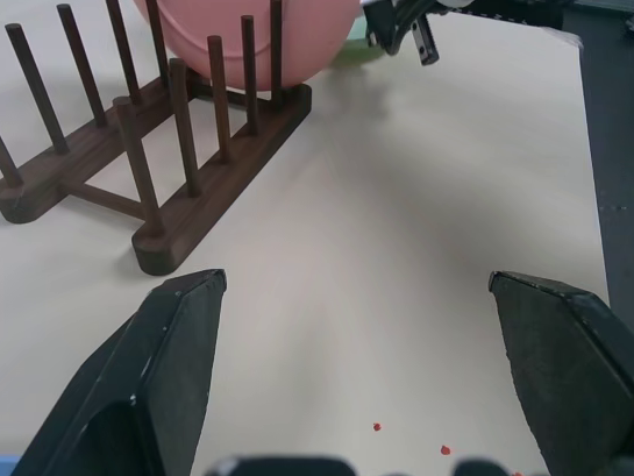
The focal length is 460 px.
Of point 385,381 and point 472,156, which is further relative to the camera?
point 472,156

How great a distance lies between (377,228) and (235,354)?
111 mm

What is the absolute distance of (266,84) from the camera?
314 millimetres

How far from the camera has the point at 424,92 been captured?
389mm

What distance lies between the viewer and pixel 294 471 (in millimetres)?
51

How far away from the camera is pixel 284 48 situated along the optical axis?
29.6 centimetres

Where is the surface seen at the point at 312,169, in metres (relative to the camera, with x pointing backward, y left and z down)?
(-0.305, 0.003, -0.045)

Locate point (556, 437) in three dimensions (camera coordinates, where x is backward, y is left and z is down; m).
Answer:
(-0.075, -0.040, 0.034)

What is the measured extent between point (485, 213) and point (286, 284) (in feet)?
0.441

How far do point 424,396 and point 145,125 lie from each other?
25.4 centimetres

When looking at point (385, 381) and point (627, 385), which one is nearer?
point (627, 385)

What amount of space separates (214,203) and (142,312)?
0.611 ft

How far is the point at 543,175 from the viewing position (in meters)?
0.315

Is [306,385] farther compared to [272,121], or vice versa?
[272,121]

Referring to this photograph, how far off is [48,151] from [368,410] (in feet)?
0.763

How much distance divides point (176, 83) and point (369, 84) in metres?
0.226

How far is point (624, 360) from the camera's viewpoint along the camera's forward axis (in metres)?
0.064

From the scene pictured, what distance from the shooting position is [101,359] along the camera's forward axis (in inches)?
2.58

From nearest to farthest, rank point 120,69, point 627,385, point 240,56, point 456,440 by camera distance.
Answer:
1. point 627,385
2. point 456,440
3. point 240,56
4. point 120,69

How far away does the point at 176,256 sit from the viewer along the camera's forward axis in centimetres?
23.0

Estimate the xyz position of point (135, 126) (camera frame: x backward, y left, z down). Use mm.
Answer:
(-187, 74, -45)

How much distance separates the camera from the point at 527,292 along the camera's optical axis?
89 mm

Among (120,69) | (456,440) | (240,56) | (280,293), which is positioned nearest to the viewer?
(456,440)
